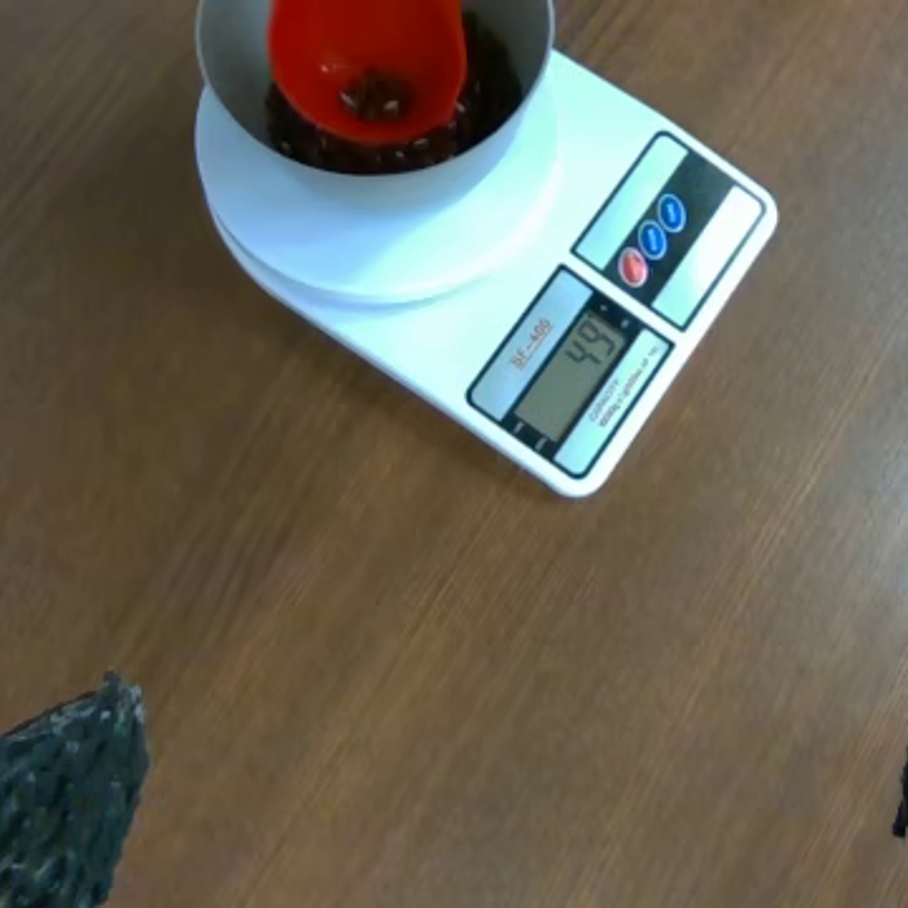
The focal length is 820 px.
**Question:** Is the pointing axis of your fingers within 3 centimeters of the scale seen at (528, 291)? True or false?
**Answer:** true

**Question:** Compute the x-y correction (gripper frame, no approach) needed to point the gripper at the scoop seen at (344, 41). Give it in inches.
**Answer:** left: 2.3 inches; up: 3.0 inches

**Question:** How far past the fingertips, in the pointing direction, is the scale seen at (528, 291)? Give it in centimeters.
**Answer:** 24.6 centimeters

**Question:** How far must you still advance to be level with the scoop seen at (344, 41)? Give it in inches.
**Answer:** 8.1 inches

